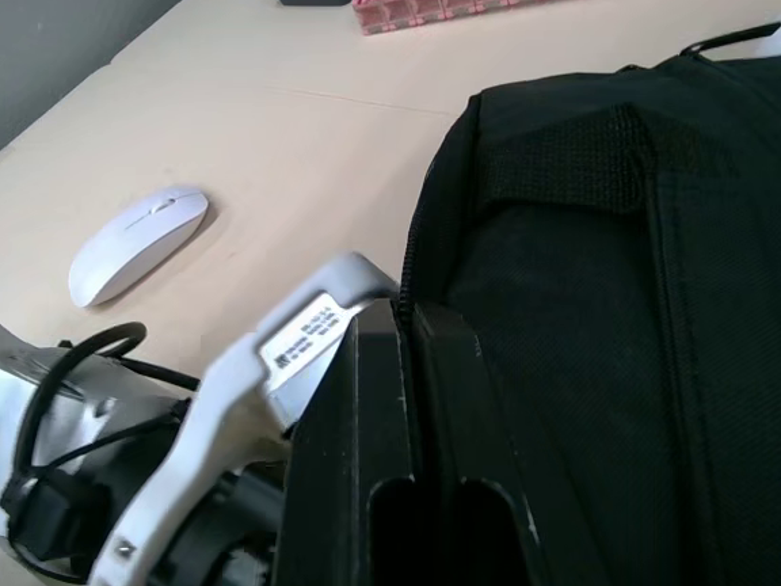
[request] To tow the mouse toward the nearer side edge of the picture, do you pull it right? Return JSON.
[reply] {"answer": "no"}
[request] Would turning the camera left reduce the error in centring the mouse? Return JSON.
[reply] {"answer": "yes"}
